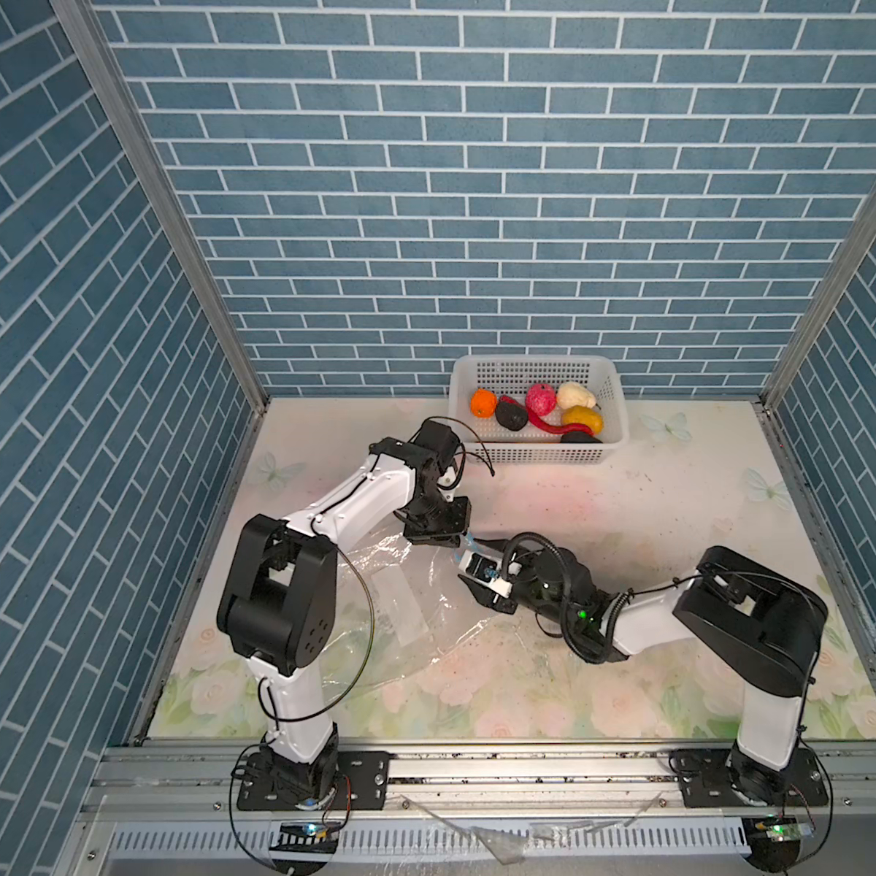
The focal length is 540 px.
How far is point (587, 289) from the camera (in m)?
1.049
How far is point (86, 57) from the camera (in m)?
0.734
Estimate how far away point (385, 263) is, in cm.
100.8
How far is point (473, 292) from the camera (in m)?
1.052
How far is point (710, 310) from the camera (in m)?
1.093
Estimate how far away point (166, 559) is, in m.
0.924
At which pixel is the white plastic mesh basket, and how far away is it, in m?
(482, 439), 1.163 m
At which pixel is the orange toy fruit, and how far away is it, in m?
(482, 403), 1.161 m
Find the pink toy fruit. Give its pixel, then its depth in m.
(541, 398), 1.156 m
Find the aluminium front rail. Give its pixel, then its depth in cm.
(121, 782), 76.6 cm
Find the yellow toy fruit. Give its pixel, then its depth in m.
(573, 415), 1.125 m
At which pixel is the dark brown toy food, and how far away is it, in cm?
(512, 415), 113.6 cm
